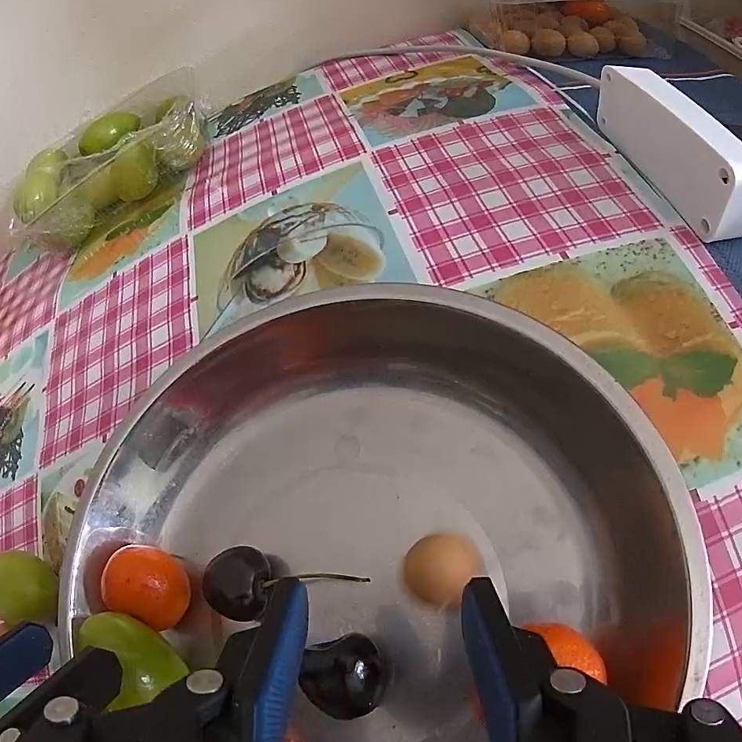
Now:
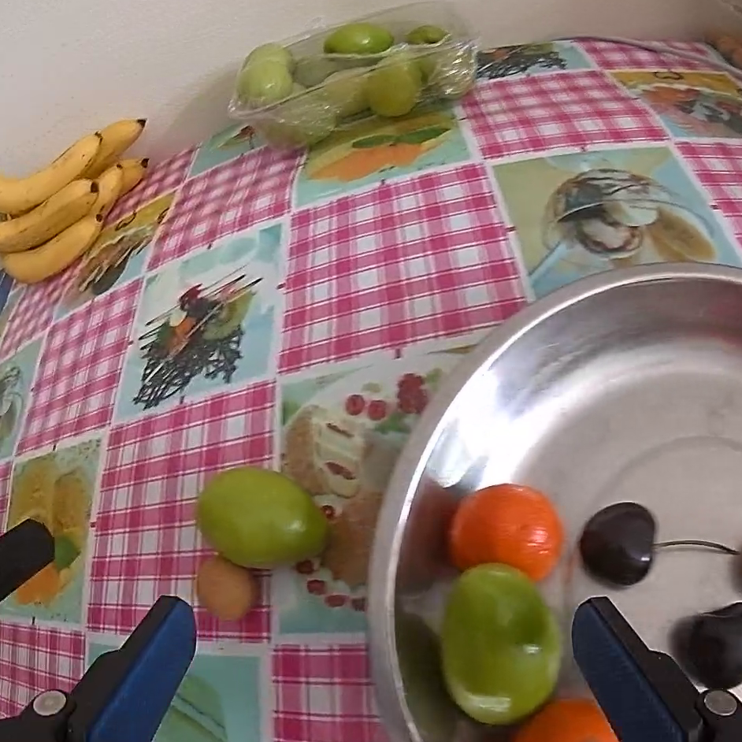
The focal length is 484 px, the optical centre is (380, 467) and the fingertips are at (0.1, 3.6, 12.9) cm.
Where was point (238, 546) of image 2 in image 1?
[7, 612]
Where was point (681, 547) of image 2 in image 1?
[303, 581]
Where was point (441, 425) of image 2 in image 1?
[92, 505]
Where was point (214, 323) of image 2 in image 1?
[7, 428]
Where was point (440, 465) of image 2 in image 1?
[106, 534]
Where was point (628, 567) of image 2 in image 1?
[233, 607]
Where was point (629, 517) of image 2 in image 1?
[234, 559]
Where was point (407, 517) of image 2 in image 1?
[77, 582]
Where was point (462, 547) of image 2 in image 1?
[106, 602]
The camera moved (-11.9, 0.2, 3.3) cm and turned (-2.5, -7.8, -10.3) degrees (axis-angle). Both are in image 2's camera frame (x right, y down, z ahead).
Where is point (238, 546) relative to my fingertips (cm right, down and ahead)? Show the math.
Same point in image 1: (7, 612)
Lens distortion: too large to triangulate
Estimated depth ≈ 17.8 cm
Right of the camera ≈ -5.4 cm
Down from the camera ≈ 3.0 cm
From the fingertips = (right, down, depth) − fingertips = (-5.4, 3.0, 17.8) − (0.1, 3.6, 12.9) = (-5.5, -0.6, 4.9) cm
Would closing now pinch that exact spot? no
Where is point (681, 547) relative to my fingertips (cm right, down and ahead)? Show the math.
Same point in image 1: (303, 581)
Lens distortion: too large to triangulate
Estimated depth ≈ 15.1 cm
Right of the camera ≈ 11.1 cm
Down from the camera ≈ 2.9 cm
From the fingertips = (right, down, depth) − fingertips = (11.1, 2.9, 15.1) − (0.1, 3.6, 12.9) = (11.0, -0.7, 2.2) cm
Would closing now pinch that exact spot? no
